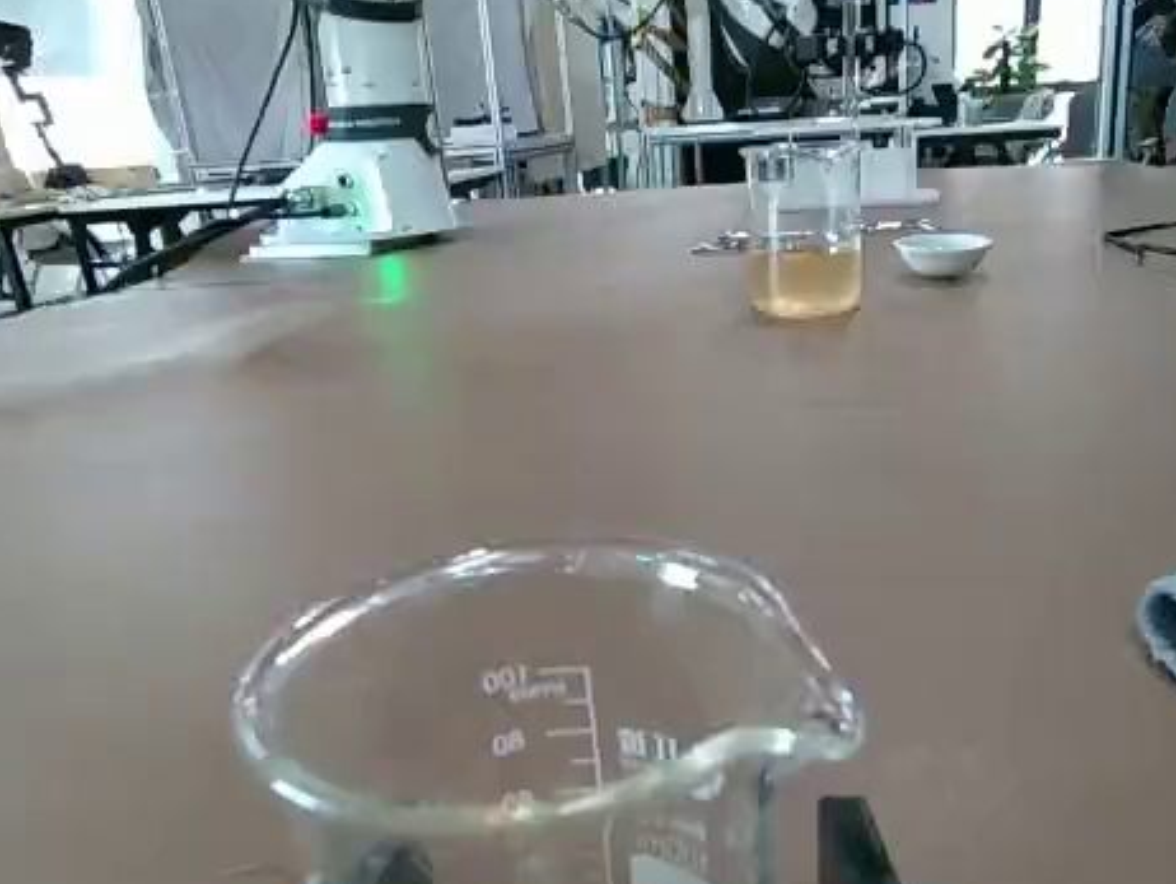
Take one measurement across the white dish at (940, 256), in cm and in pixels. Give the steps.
True size ≈ 5.6 cm
Edges: (902, 256), (983, 256)
Size in pixels = 983 − 902 = 81 px
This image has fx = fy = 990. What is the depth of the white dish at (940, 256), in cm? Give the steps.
Distance from the camera = focal length × true size ÷ size in pixels = 990 × 5.6 ÷ 81 = 68.4 cm
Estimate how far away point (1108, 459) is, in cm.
35.0
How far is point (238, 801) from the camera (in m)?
0.199
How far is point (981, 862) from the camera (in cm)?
17.0
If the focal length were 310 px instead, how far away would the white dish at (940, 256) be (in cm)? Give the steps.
Distance from the camera = focal length × true size ÷ size in pixels = 310 × 5.6 ÷ 81 = 21.4 cm
